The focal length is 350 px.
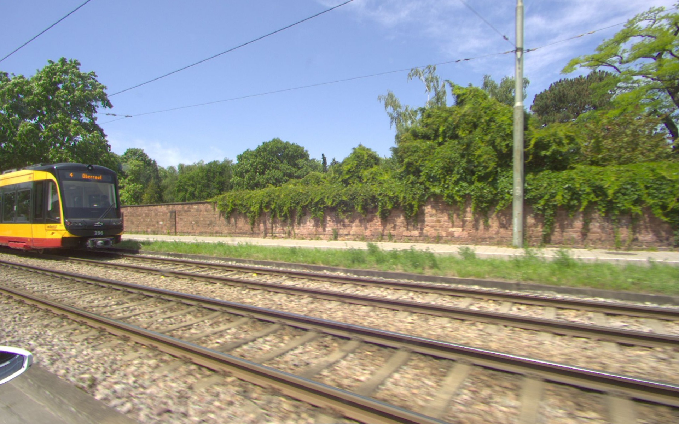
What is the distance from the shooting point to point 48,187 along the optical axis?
12.9m

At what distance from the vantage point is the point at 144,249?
564 inches

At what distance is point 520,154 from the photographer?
39.8 feet

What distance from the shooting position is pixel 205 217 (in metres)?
21.5

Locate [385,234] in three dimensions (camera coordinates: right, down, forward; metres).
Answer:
(2.03, 0.66, 15.36)

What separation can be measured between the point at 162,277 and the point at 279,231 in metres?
9.52

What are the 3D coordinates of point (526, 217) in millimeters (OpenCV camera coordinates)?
(6783, -17, 12599)

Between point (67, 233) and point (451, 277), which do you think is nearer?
point (451, 277)

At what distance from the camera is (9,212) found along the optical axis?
48.6ft

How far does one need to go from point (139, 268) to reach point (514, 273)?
32.6 ft

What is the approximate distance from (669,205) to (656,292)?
261 inches

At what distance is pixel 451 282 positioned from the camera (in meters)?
7.48

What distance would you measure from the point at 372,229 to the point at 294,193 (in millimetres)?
4537

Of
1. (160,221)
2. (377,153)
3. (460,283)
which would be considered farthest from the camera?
(160,221)

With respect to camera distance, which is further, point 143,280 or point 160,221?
point 160,221

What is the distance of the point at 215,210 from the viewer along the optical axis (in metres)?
21.0

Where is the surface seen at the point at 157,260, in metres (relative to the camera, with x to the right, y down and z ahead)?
(-6.47, 1.45, 12.33)

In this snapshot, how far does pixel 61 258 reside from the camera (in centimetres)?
1318

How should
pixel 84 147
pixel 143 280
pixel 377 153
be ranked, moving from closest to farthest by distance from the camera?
1. pixel 143 280
2. pixel 377 153
3. pixel 84 147

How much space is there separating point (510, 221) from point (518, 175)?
1.73m

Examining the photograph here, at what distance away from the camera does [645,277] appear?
262 inches

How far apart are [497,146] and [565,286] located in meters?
7.71

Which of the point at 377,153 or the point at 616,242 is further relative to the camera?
the point at 377,153
